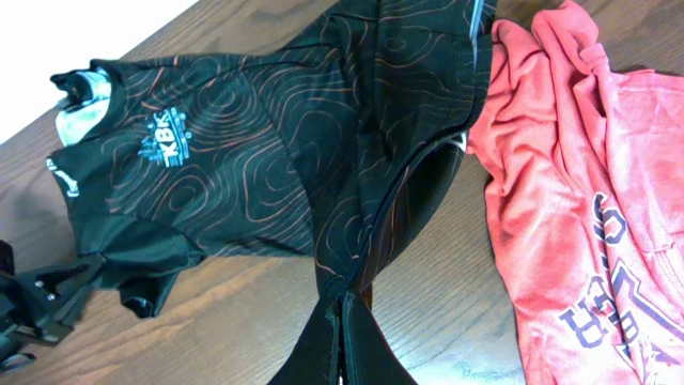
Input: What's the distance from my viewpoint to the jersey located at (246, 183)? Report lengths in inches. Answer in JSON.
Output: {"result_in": 15.8}
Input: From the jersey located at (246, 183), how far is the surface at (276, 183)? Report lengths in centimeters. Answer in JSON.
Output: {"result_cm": 3.5}
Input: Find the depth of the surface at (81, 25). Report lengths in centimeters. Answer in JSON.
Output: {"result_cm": 39.2}
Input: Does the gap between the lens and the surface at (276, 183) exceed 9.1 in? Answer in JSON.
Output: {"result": true}
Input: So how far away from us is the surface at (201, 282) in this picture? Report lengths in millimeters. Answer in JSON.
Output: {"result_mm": 410}
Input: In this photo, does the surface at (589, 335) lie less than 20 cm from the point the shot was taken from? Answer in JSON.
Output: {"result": false}
